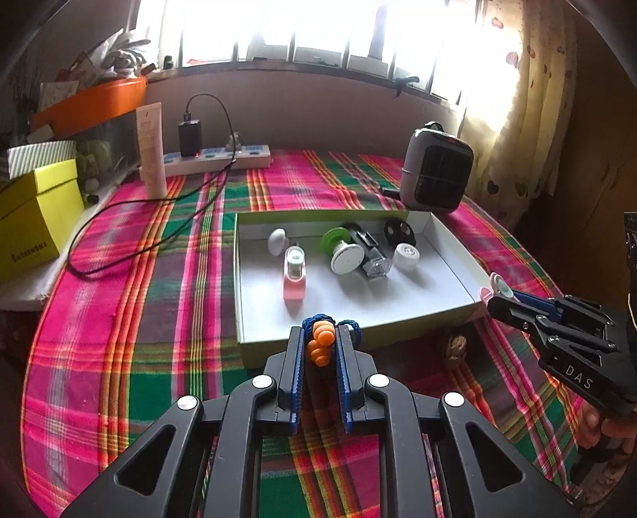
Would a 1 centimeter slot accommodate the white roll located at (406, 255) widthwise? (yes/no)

no

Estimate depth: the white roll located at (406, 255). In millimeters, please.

243 millimeters

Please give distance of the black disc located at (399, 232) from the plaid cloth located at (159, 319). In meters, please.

0.263 meters

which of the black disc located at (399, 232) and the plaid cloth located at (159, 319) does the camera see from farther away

the black disc

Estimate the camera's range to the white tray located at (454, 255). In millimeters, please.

259 millimeters

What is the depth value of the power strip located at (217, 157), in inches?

14.9 inches

